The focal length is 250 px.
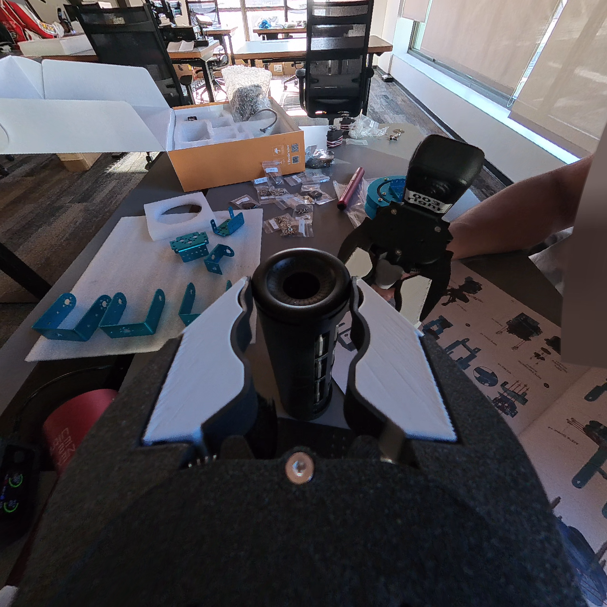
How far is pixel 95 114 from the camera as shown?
0.44 metres

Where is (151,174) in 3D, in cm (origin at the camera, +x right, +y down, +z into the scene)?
(-38.0, -32.5, 63.8)

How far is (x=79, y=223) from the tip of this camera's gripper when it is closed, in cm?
239.9

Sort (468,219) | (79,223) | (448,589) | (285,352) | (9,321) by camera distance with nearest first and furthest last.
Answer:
1. (448,589)
2. (285,352)
3. (468,219)
4. (9,321)
5. (79,223)

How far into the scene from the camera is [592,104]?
145.7cm

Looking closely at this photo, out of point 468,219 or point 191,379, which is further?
point 468,219

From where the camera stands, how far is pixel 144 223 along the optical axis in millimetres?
488

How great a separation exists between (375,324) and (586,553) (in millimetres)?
265

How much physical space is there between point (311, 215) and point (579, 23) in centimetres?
241.7

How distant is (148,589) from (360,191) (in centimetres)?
61.2

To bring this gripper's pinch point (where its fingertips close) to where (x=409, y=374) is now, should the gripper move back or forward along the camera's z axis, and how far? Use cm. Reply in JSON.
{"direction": "back", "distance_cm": 7.6}

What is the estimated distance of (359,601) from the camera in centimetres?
3.7

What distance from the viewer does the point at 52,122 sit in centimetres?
43.1

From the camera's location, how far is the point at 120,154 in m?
2.65

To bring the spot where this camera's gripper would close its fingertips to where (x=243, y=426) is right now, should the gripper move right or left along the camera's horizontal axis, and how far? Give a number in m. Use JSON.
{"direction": "left", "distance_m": 0.017}

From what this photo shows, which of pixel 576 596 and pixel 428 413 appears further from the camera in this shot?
pixel 428 413

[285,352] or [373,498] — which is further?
[285,352]

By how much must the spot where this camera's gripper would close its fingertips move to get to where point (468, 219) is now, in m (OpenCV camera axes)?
(0.241, -0.109, 0.221)

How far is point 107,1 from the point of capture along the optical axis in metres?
4.35

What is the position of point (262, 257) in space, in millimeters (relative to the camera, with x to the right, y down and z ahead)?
(-69, -77, 427)

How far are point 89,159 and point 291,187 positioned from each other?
9.732ft

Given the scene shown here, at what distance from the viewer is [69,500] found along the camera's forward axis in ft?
0.16

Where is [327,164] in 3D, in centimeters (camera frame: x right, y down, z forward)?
(5.9, -34.1, 62.5)

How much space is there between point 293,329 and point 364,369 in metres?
0.06

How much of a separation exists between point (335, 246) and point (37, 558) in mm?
435

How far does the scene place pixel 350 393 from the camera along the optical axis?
0.07 metres

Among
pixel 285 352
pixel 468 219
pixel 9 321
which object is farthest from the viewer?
pixel 9 321
